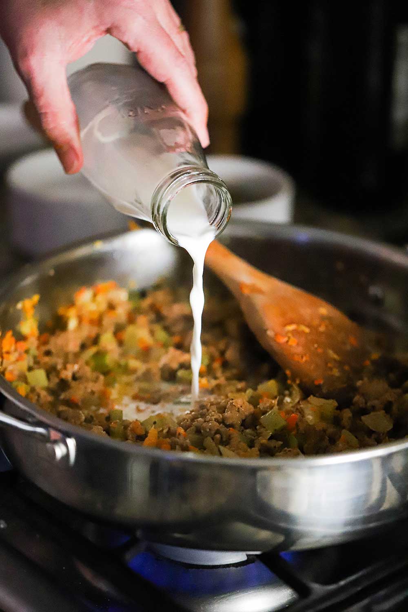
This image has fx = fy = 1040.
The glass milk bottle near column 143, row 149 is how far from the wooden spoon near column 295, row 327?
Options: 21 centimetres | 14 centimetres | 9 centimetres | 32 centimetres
14 centimetres
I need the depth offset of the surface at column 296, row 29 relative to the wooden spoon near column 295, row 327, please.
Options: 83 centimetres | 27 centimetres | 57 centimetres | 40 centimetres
27 centimetres
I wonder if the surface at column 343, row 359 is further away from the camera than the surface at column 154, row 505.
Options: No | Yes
Yes
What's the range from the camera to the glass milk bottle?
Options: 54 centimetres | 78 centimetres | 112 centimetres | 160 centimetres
54 centimetres
